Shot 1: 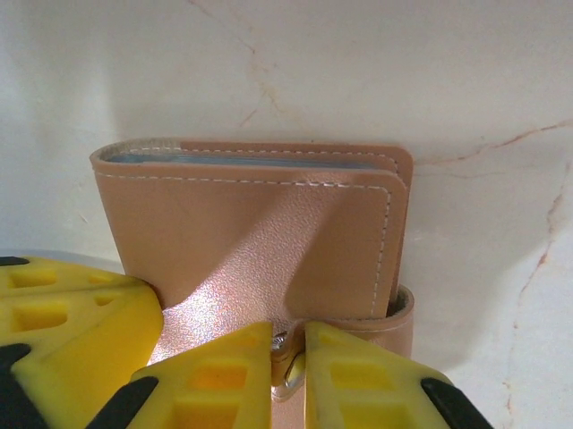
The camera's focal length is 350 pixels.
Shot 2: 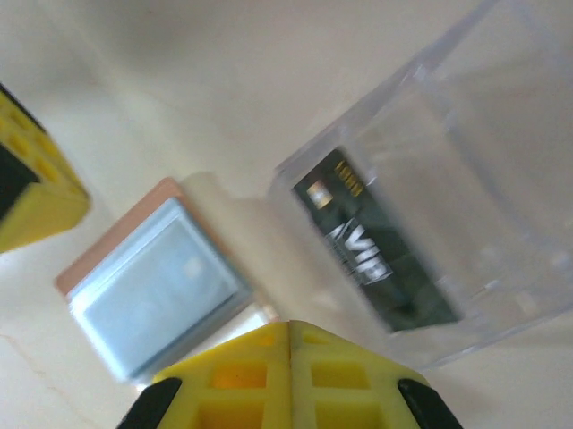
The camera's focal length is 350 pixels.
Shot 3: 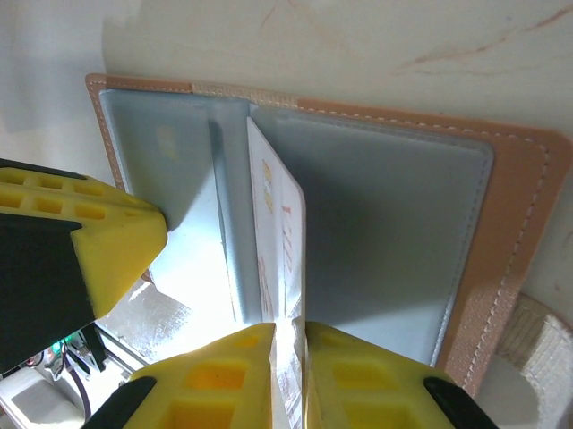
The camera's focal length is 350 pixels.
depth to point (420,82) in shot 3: 76 mm.
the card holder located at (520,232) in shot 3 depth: 74 mm.
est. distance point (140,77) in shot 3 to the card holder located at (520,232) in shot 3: 129 mm.
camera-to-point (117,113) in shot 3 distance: 131 mm.
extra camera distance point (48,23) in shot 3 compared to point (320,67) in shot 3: 63 mm.
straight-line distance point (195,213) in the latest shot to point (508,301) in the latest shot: 98 mm.
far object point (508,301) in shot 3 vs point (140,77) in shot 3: Point (140,77) in shot 3.
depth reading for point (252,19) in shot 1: 77 mm.
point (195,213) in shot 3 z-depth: 128 mm.
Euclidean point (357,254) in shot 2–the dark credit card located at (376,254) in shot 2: 10 mm.
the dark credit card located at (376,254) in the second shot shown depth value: 154 mm.
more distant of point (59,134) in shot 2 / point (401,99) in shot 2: Point (59,134) in shot 2.
